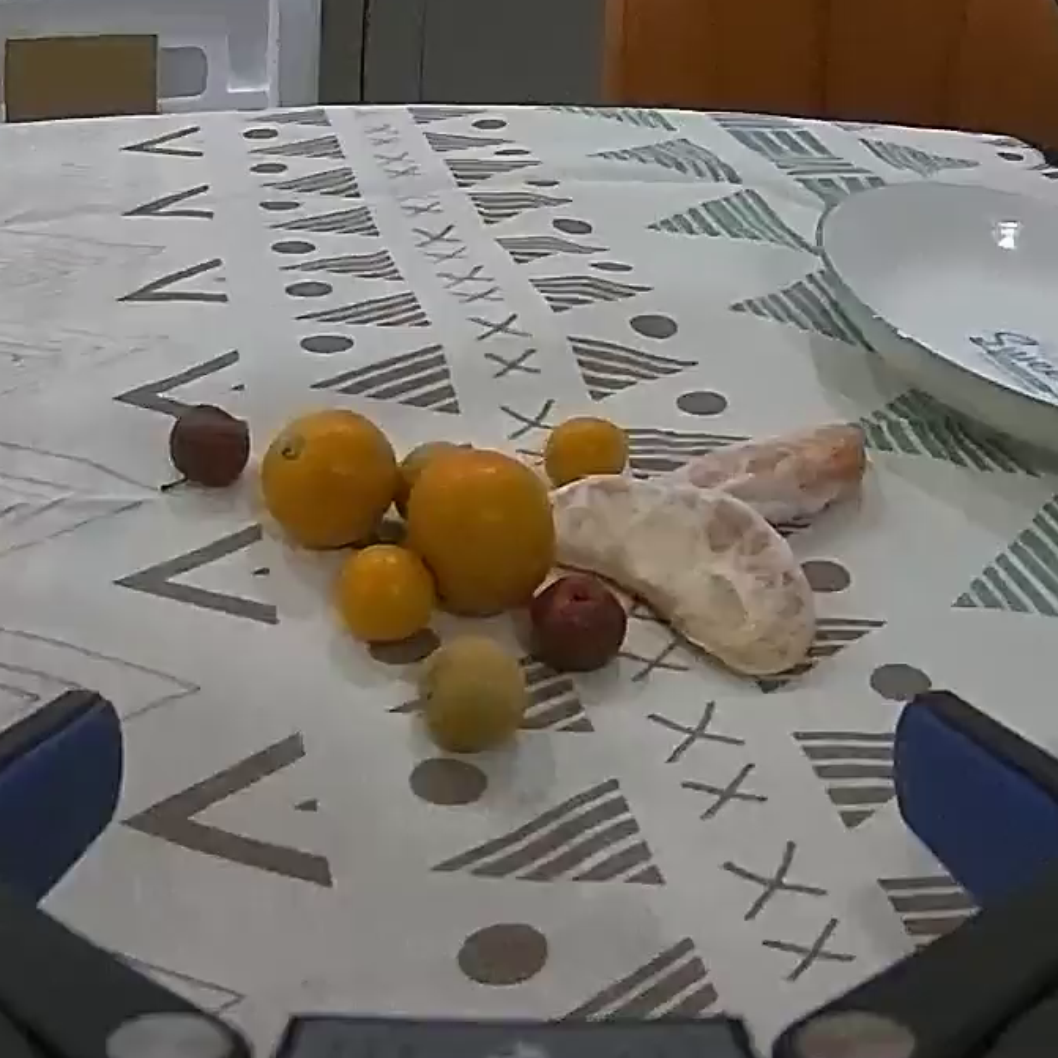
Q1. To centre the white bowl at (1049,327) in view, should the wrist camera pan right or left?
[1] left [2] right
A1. [2] right

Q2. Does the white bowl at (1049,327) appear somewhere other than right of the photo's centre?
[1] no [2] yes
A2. [1] no

